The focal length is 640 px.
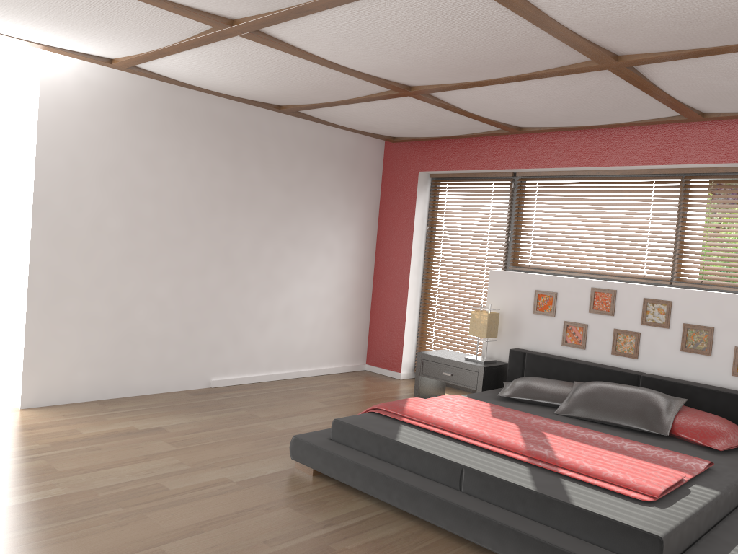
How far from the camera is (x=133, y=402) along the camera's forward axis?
15.7ft

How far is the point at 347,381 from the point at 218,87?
299 centimetres

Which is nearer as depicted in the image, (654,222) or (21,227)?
(21,227)

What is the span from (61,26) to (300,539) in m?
2.83

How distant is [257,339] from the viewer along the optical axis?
577cm

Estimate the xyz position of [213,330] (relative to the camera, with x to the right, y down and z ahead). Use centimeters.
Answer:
(-132, 45, 543)

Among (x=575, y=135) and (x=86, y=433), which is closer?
(x=86, y=433)

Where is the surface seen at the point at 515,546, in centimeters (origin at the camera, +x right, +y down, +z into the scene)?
(61, 112, 266)

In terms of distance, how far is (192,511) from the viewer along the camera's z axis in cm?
301

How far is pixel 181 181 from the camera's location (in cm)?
509

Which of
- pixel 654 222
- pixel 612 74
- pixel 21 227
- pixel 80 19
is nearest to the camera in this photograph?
pixel 80 19

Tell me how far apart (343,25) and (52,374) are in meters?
3.19

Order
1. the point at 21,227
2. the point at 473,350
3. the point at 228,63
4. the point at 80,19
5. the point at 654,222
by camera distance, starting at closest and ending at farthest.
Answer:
1. the point at 80,19
2. the point at 228,63
3. the point at 21,227
4. the point at 654,222
5. the point at 473,350

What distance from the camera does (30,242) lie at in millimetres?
4327

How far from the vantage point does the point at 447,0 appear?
268 cm

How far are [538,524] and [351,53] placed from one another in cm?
251

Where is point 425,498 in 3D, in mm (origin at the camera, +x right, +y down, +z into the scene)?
(266, 1038, 3003)

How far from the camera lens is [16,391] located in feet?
14.5

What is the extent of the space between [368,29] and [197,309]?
3.03 m

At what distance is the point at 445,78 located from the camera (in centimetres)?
382

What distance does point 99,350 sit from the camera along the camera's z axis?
15.6 ft

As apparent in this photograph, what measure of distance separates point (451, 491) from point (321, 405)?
7.45 feet

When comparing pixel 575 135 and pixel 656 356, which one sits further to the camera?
pixel 575 135
